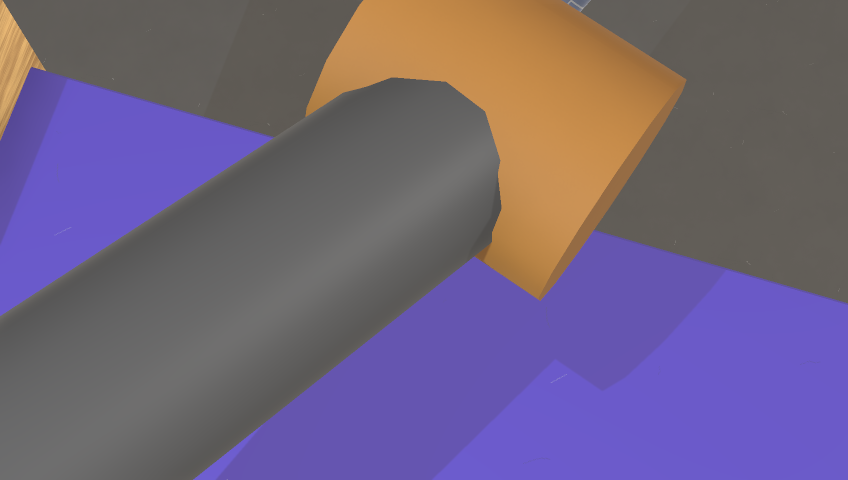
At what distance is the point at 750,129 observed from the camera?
171.1cm

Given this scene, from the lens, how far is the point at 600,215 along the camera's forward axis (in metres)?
0.566

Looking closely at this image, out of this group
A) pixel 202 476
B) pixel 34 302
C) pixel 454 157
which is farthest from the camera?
pixel 202 476

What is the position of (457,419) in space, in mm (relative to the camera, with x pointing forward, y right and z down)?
(991, 24, 130)

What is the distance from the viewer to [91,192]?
103.4 cm

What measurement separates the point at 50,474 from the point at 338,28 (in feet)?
4.546

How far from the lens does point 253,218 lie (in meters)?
0.449

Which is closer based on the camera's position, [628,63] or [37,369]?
[37,369]

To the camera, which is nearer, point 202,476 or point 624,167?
point 624,167

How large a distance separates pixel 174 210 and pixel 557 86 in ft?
0.476

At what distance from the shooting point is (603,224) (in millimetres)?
1672

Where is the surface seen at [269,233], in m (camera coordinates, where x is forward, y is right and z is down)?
(0.448, -0.051, -0.002)

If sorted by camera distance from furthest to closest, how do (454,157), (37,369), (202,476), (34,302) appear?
(202,476), (454,157), (34,302), (37,369)

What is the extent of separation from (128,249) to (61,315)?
0.034m

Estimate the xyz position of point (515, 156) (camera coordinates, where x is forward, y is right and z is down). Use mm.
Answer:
(495, 33, -30)

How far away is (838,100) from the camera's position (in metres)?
1.724

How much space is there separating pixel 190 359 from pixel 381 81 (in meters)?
0.138

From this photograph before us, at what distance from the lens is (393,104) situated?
1.609 ft

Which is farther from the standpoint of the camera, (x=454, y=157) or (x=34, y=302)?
(x=454, y=157)

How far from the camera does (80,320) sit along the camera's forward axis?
0.417m

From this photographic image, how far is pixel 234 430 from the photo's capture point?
44.2 centimetres

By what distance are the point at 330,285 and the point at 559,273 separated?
0.134 metres

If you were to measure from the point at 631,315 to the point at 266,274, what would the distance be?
0.612 meters
